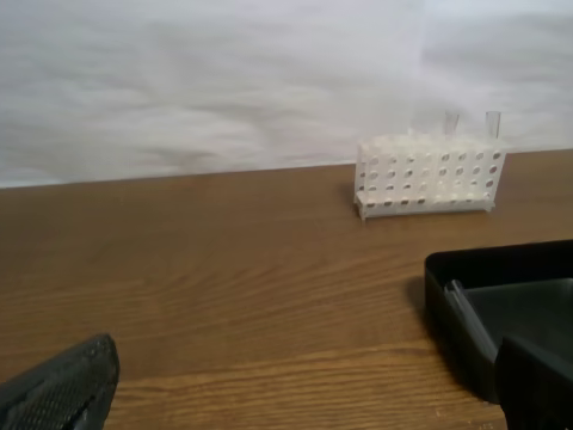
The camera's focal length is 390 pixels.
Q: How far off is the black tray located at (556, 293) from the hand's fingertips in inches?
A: 14.5 inches
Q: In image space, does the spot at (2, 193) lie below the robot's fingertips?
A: no
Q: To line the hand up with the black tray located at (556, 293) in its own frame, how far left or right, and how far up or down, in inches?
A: 9.3 inches right and 6.1 inches down
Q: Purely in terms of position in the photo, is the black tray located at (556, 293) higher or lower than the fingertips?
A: higher
